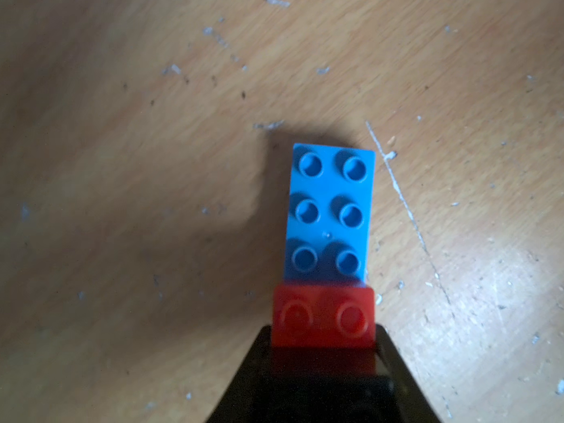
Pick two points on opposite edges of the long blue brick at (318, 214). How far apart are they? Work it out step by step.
Physical size ≈ 3.0 cm
Edge pixels: (289, 212), (370, 218)
Apparent size = √((370 - 289)² + (218 - 212)²) = 81 px
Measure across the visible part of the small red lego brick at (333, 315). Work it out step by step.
Physical size ≈ 3.1 cm
Edge pixels: (272, 315), (373, 316)
Apparent size = √((373 - 272)² + (316 - 315)²) = 101 px
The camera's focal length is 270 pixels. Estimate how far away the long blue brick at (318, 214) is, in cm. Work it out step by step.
Depth = focal length · physical size / apparent size = 270 · 3.0 / 81 = 10.0 cm
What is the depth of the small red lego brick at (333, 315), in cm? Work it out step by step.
Depth = focal length · physical size / apparent size = 270 · 3.1 / 101 = 8.3 cm
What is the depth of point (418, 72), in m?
0.122
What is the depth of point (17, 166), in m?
0.117
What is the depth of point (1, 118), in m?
0.116
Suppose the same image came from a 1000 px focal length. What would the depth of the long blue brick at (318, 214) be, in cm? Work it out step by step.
Depth = focal length · physical size / apparent size = 1000 · 3.0 / 81 = 37.0 cm
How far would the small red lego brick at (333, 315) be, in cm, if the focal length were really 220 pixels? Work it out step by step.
Depth = focal length · physical size / apparent size = 220 · 3.1 / 101 = 6.8 cm
